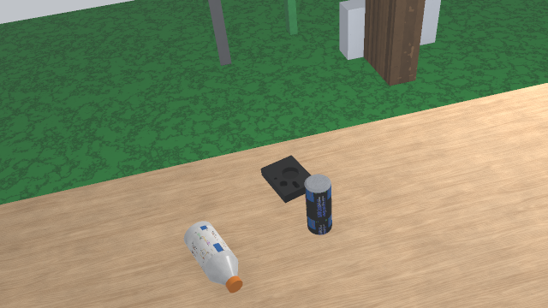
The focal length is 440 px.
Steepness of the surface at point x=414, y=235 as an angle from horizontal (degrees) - 0 degrees
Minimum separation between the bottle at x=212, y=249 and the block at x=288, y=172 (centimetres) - 17.8 centimetres
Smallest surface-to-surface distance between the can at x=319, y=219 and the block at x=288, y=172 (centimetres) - 7.7 centimetres
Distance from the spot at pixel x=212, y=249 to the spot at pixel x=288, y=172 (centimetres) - 31.4 centimetres
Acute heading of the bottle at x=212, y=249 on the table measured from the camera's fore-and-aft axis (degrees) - 29 degrees
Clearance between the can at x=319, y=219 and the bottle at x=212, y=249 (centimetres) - 17.0 centimetres
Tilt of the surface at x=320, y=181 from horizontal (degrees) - 0 degrees
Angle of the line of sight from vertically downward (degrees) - 51 degrees
